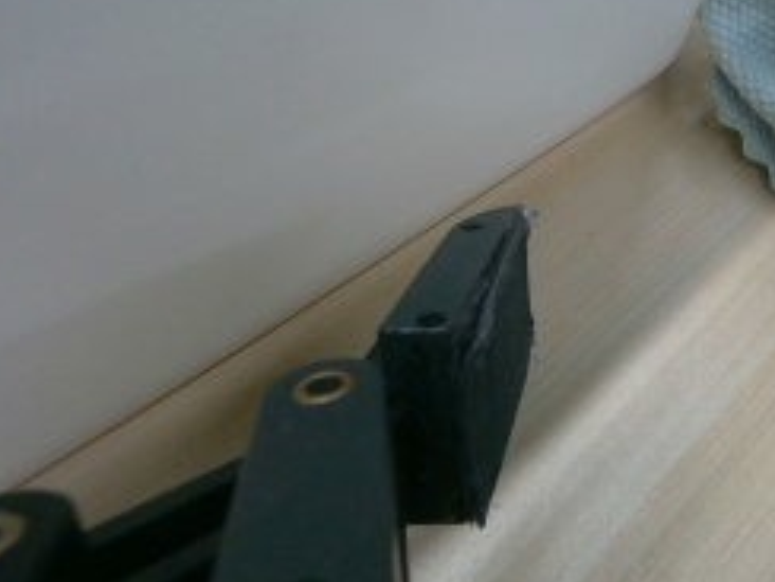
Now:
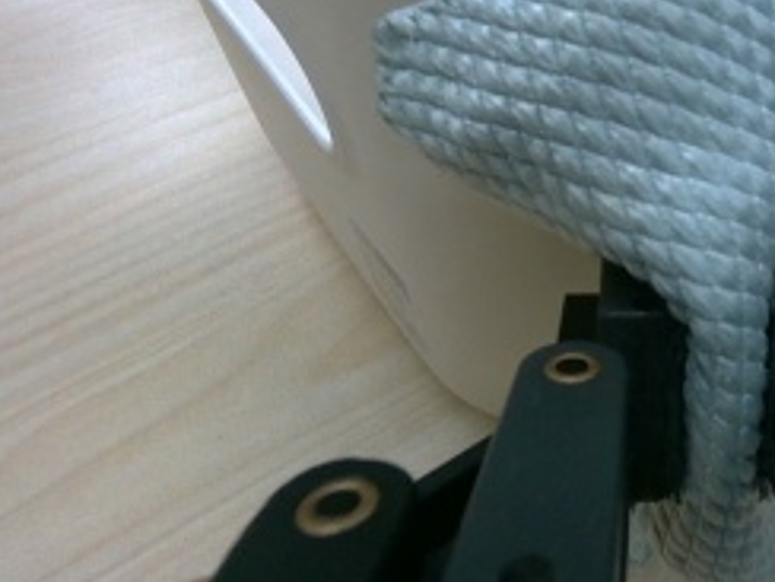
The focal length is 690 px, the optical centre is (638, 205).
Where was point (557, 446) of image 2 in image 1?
on the gripper
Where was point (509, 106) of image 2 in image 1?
out of view
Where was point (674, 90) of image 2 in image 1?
out of view
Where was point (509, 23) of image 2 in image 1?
out of view
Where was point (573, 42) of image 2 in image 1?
out of view
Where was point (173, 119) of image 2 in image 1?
out of view
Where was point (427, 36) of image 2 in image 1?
out of view
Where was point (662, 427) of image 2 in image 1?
moved
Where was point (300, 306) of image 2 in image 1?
out of view
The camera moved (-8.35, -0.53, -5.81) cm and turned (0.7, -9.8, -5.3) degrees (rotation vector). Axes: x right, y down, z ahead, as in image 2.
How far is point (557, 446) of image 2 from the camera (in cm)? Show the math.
In image 1: it moves with the camera, so can't triangulate
Depth by eye ≈ 5.9 cm
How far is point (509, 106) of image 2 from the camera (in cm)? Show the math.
In image 1: out of view, so can't triangulate
Depth by eye ≈ 7.4 cm
